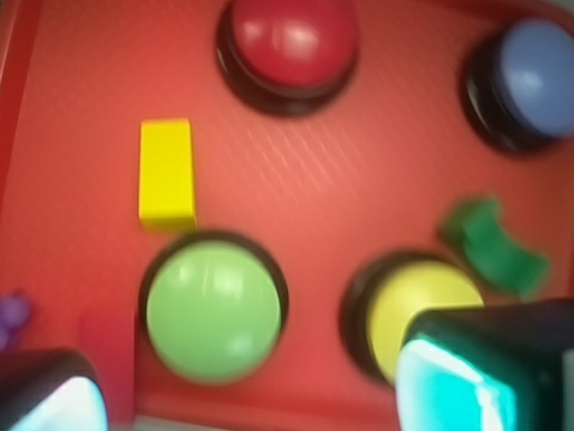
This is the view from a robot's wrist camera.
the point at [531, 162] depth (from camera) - 27.6 cm
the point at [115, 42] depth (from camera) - 23.5 cm
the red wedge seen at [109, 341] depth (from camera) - 20.2 cm
